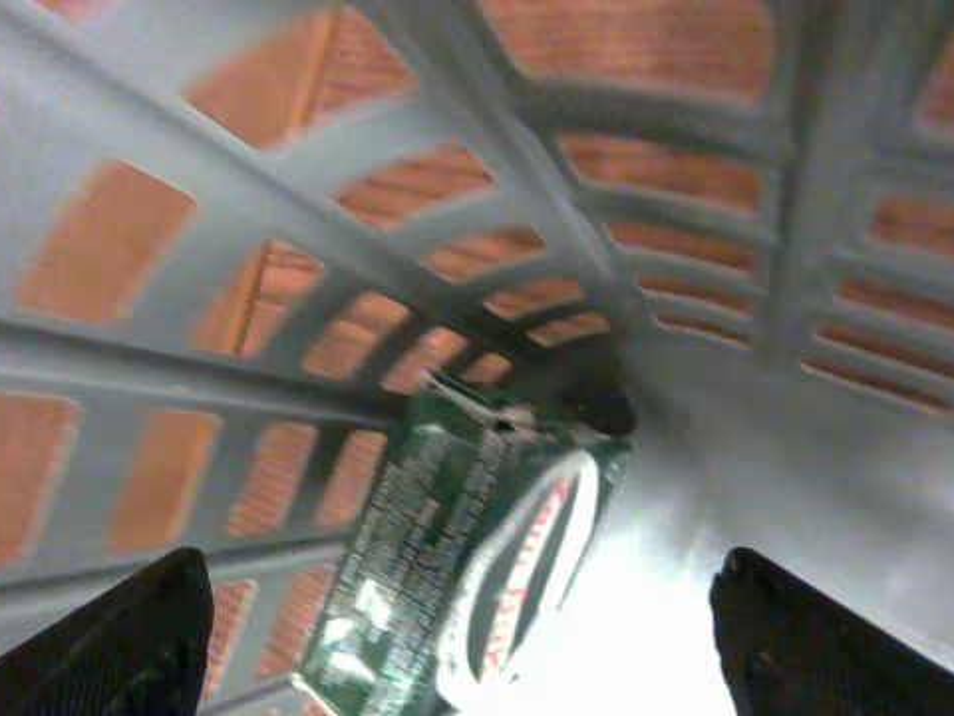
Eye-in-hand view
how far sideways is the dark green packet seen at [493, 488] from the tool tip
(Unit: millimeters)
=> 7 to the right
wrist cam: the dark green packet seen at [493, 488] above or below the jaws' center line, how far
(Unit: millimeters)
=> 4 up
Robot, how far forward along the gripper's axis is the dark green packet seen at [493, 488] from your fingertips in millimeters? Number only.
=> 19
